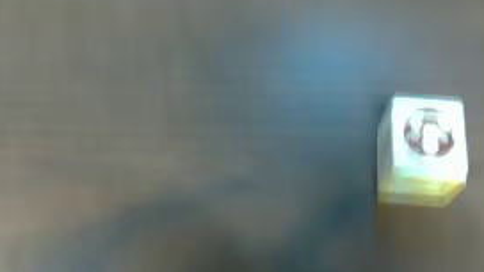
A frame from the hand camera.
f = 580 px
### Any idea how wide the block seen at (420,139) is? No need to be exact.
35mm

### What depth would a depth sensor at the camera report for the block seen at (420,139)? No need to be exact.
226mm

